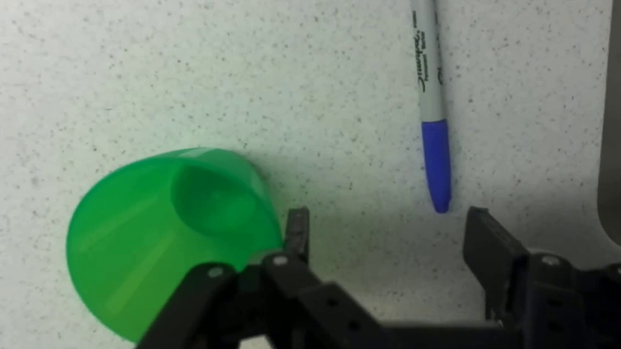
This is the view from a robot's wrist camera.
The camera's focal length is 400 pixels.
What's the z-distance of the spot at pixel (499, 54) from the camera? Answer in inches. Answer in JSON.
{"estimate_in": 8.2}
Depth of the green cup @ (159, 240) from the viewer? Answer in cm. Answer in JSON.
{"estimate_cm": 19.7}
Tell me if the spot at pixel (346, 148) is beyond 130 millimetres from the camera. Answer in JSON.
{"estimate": true}
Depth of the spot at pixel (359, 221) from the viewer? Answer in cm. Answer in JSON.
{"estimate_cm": 23.0}
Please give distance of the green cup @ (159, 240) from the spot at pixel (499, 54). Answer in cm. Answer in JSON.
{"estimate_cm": 19.4}
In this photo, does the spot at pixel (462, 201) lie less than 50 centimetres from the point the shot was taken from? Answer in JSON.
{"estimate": true}
